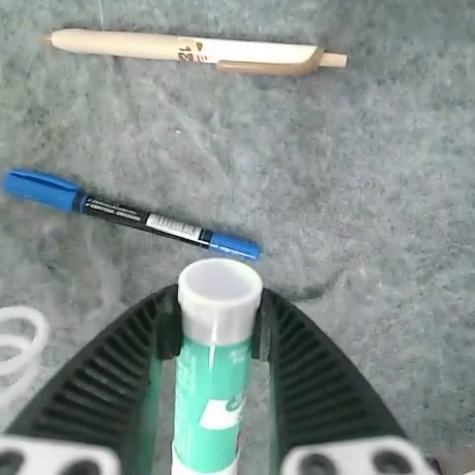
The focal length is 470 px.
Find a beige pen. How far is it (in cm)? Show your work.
Position in the image: (198, 51)
Endpoints: (50, 42), (345, 63)
Apparent span = sqrt((345 - 50)**2 + (63 - 42)**2) = 296 px
Actual span ~ 14.4 cm
Depth = focal length * actual span / apparent span = 470 * 14.4 / 296 = 22.9 cm
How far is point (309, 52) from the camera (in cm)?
21.2
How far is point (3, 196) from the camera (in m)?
0.264
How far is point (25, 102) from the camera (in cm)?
24.9
